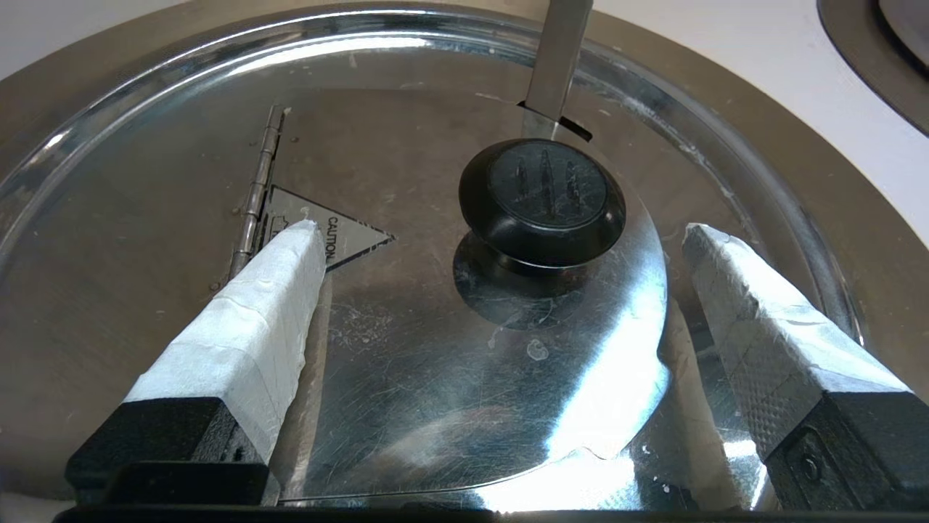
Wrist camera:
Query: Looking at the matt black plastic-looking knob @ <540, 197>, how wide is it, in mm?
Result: Around 45 mm, I'd say.
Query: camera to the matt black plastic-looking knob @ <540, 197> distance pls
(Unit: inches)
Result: The depth is 5.1 in.
